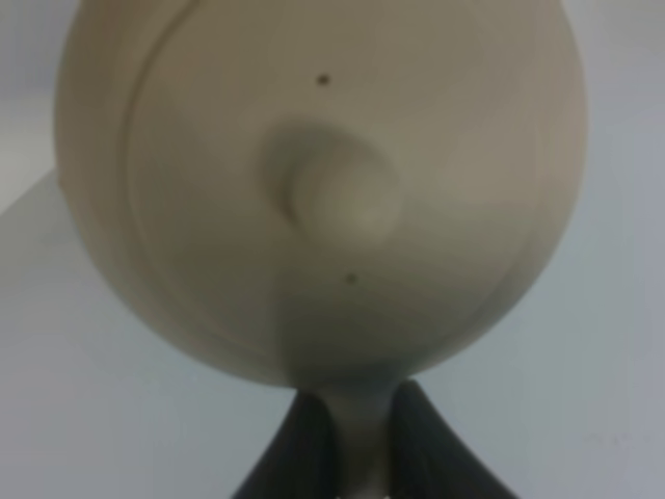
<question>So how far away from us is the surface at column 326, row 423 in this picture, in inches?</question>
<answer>3.9 in</answer>
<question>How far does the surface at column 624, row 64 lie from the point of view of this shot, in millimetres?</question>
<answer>195 mm</answer>
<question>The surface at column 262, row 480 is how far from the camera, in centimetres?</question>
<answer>8.5 cm</answer>
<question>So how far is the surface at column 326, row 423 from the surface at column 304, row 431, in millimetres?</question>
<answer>5 mm</answer>
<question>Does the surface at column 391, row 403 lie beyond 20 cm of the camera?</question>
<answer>No</answer>
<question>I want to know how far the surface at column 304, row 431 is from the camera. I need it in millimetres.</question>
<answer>96 mm</answer>
